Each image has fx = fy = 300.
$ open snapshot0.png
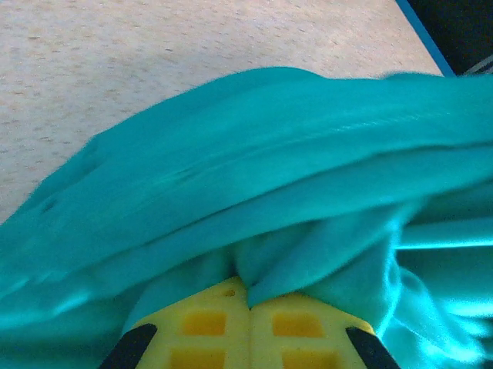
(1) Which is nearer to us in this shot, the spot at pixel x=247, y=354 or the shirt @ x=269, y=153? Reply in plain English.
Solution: The spot at pixel x=247, y=354, it seems.
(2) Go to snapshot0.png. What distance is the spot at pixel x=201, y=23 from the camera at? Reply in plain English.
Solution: I'd say 32.5 centimeters.
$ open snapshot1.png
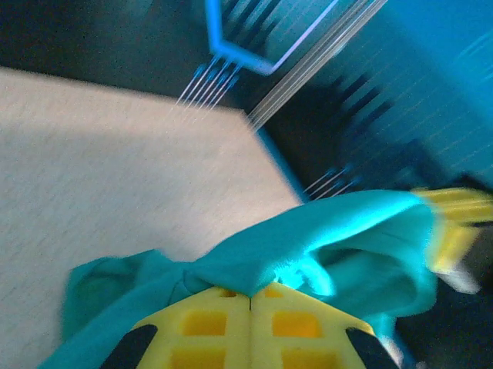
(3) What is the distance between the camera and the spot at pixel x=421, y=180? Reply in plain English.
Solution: It's 64.9 centimeters away.
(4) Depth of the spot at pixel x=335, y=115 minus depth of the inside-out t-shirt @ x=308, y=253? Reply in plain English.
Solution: The gap is 64.8 centimeters.
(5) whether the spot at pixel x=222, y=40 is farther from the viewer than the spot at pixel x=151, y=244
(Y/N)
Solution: Y
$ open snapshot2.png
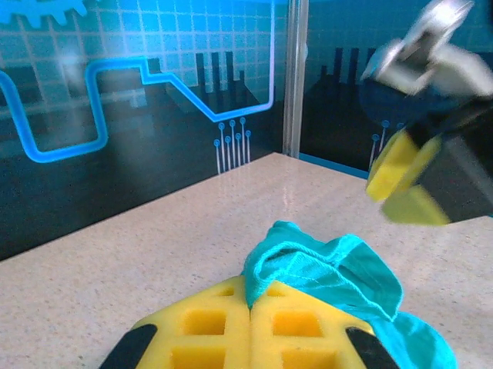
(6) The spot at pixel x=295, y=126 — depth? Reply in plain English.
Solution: About 90.8 centimeters.
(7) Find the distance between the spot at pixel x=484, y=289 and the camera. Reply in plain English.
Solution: Depth: 41.6 centimeters.
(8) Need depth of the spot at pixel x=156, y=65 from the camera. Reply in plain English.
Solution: Maybe 58.4 centimeters.
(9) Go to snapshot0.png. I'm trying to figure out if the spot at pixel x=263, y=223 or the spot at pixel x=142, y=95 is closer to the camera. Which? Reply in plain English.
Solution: Closer: the spot at pixel x=263, y=223
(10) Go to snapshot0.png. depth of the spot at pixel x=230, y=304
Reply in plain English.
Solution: That's 7.2 centimeters.
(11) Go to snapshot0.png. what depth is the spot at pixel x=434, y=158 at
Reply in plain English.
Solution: Approximately 8.1 centimeters.
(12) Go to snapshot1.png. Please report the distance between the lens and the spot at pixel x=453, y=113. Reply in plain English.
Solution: About 60.6 centimeters from the camera.
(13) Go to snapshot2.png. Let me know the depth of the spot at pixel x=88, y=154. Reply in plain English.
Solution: I'd say 54.0 centimeters.
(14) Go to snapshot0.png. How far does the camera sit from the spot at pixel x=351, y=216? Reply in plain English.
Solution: It's roughly 7.9 centimeters from the lens.
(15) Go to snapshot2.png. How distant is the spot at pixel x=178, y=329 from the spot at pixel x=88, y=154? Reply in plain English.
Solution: About 55.5 centimeters, straight-line.
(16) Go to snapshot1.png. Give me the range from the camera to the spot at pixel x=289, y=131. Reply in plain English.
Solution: Around 83.3 centimeters.
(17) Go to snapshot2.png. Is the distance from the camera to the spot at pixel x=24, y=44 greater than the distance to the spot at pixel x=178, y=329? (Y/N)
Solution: Y
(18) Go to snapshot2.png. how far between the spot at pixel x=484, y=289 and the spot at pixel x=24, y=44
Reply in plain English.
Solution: They're about 74.8 centimeters apart.
